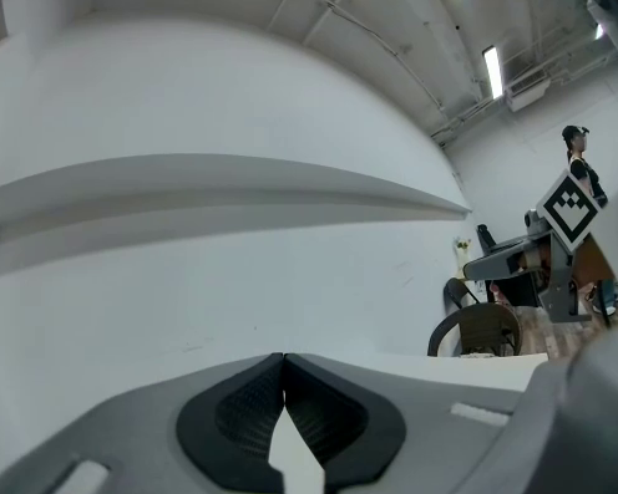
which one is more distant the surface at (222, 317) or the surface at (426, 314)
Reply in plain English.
I think the surface at (426, 314).
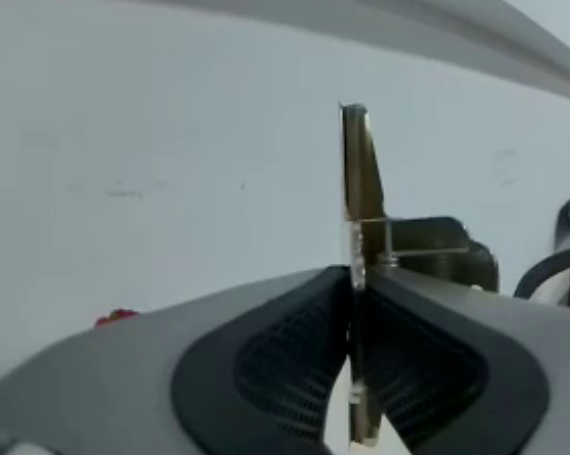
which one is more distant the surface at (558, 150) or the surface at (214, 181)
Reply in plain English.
I think the surface at (558, 150).
